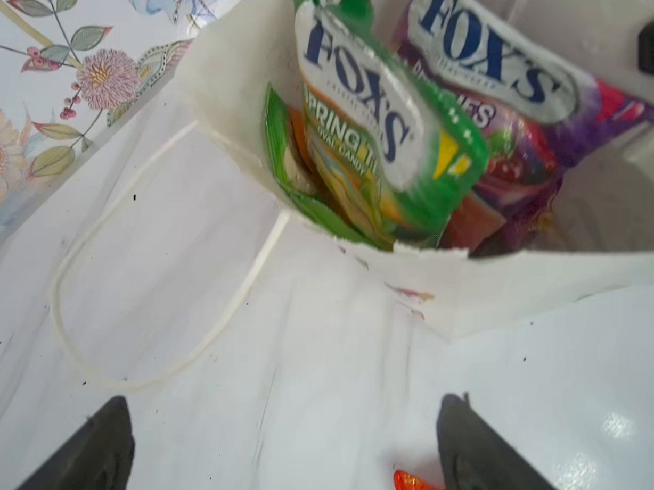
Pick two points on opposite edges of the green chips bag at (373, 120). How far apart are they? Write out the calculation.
Real size ~ 11.0 cm
Opposite edges: (295, 13), (447, 222)
Size in pixels = sqrt((447 - 295)**2 + (222 - 13)**2) = 258 px
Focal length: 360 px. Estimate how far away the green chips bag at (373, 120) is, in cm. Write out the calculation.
Distance = focal length * real size / size in pixels = 360 * 11.0 / 258 = 15.3 cm
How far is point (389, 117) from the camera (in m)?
0.143
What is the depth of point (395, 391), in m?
0.336
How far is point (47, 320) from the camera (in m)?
0.454
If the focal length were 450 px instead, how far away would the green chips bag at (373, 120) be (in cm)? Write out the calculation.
Distance = focal length * real size / size in pixels = 450 * 11.0 / 258 = 19.2 cm
